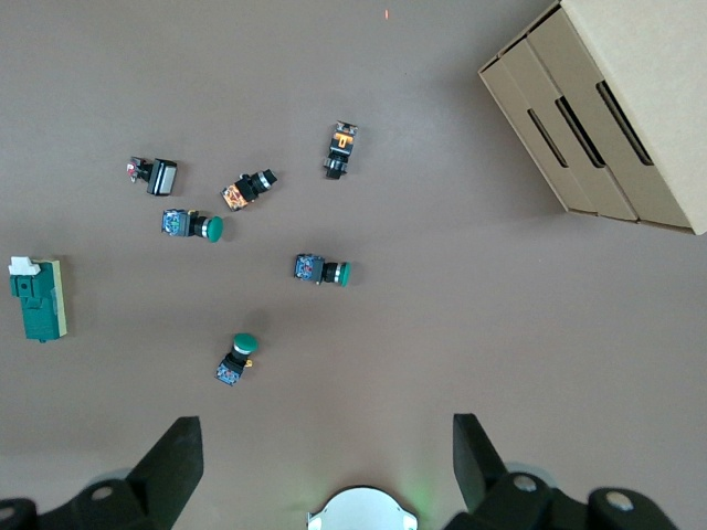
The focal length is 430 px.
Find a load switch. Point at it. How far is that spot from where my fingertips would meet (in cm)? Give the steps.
Where the fingertips would meet: at (327, 422), depth ≈ 16.4 cm
Load switch: at (39, 297), depth ≈ 61.9 cm
Forward = object depth − fingertip depth = 61.9 − 16.4 = 45.5 cm
Right of the fingertips ≈ -45.2 cm
Down from the fingertips ≈ -1.5 cm
Distance = √(forward² + right² + down²) = √(45.5² + (-45.2)² + (-1.5)²) = 64.2 cm
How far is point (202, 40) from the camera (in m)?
0.581
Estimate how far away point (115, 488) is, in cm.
10.5
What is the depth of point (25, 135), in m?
0.608
